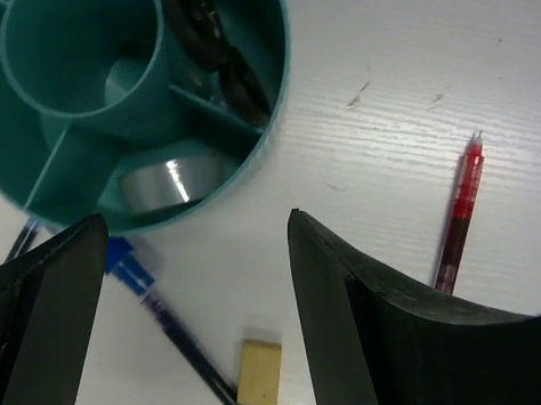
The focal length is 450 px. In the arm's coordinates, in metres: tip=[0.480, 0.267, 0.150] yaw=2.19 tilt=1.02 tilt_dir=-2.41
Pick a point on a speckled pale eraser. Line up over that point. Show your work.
Speckled pale eraser: pixel (261, 356)
Spot straight below the gripper: (238, 225)
Offset right in the image ≈ 0.012 m
Offset up in the image ≈ -0.071 m
Image right, in the arm's axes = (cos(yaw), sin(yaw)) = (cos(2.19), sin(2.19)) = (-0.580, 0.814)
Image up, in the arm's axes = (-sin(yaw), cos(yaw)) = (-0.814, -0.580)
Move = offset right * image right + offset up * image up = 0.012 * (-0.580, 0.814) + (-0.071) * (-0.814, -0.580) = (0.051, 0.051) m
Target = tip + move = (0.480, 0.267) + (0.051, 0.051) = (0.531, 0.318) m
Length of the move = sqrt(0.051^2 + 0.051^2) = 0.072 m
Lined up before moving (within 0.02 m)? 0.072 >= 0.02, so no
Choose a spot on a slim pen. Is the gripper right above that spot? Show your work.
Slim pen: pixel (473, 162)
Spot straight below the gripper: (238, 225)
Offset right in the image ≈ 0.127 m
Offset up in the image ≈ 0.032 m
Image right, in the arm's axes = (cos(yaw), sin(yaw)) = (cos(2.19), sin(2.19)) = (-0.580, 0.814)
Image up, in the arm's axes = (-sin(yaw), cos(yaw)) = (-0.814, -0.580)
Move = offset right * image right + offset up * image up = 0.127 * (-0.580, 0.814) + 0.032 * (-0.814, -0.580) = (-0.100, 0.085) m
Target = tip + move = (0.480, 0.267) + (-0.100, 0.085) = (0.380, 0.352) m
Length of the move = sqrt((-0.100)^2 + 0.085^2) = 0.131 m
Lined up (within 0.02 m)? 0.131 >= 0.02, so no
